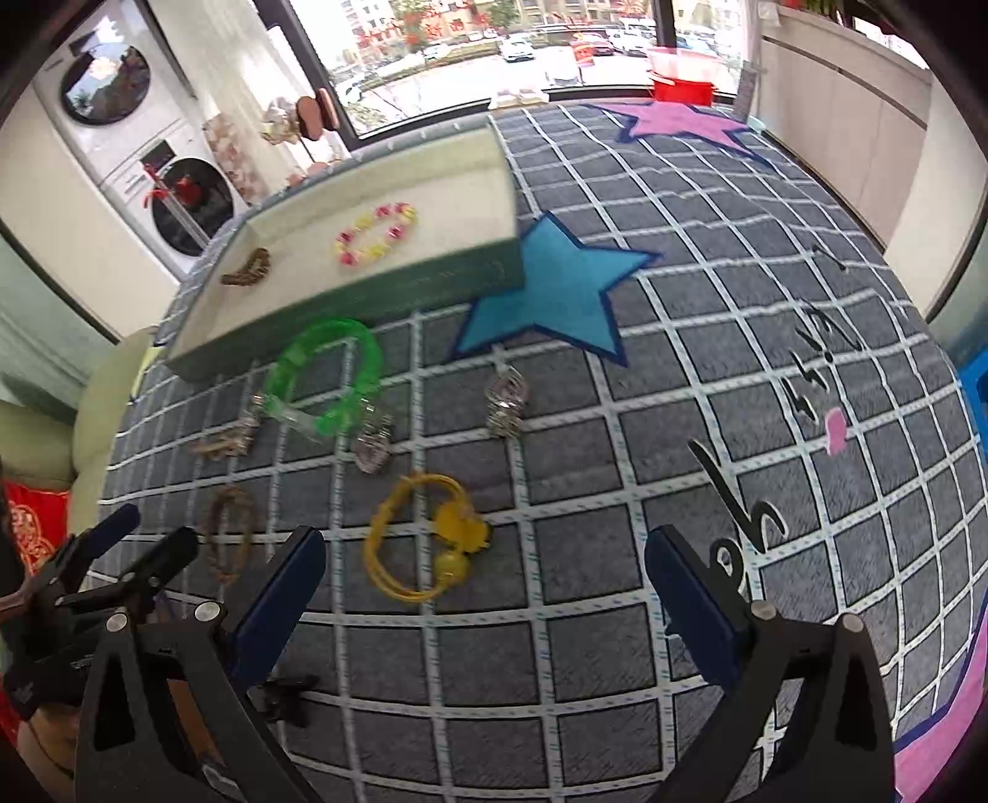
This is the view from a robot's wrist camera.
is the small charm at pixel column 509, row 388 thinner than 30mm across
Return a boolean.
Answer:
True
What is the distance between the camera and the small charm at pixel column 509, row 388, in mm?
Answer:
172mm
